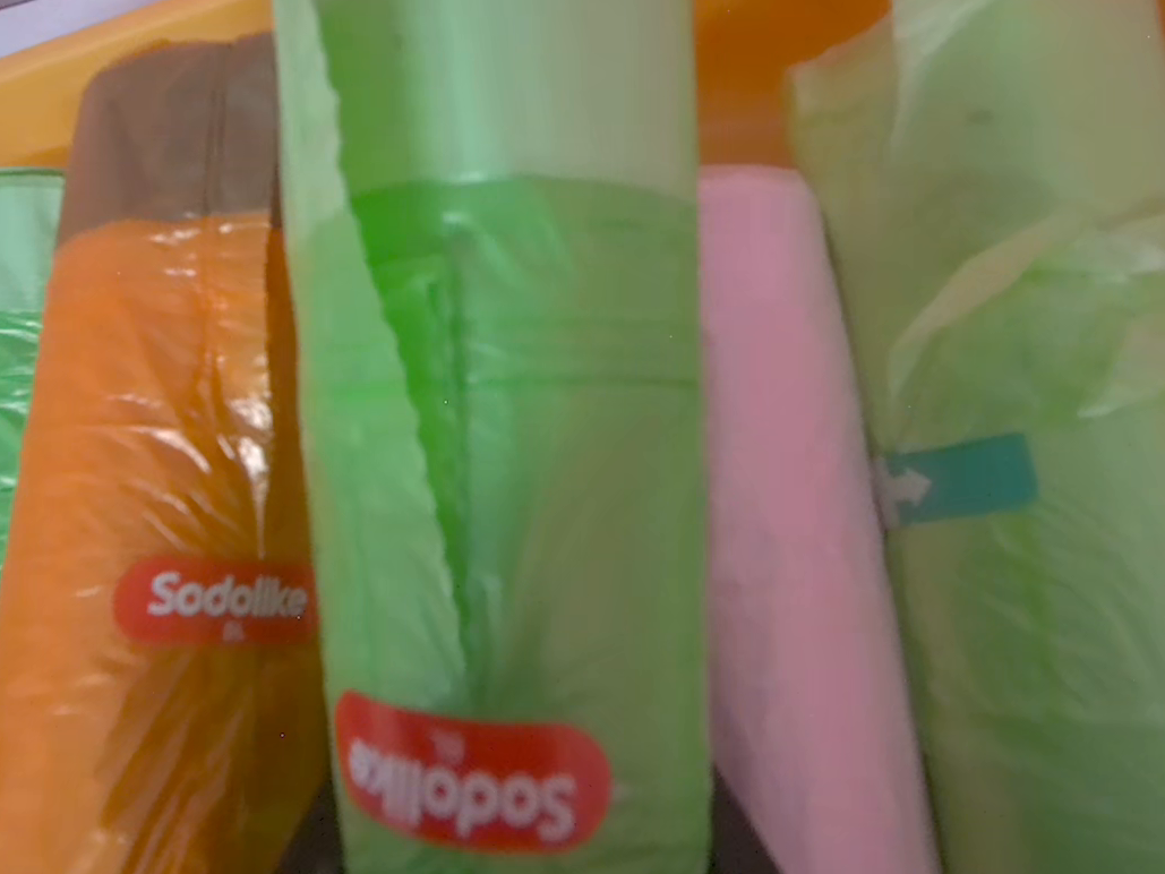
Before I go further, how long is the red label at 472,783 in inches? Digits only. 1.0
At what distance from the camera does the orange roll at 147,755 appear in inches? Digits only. 3.8
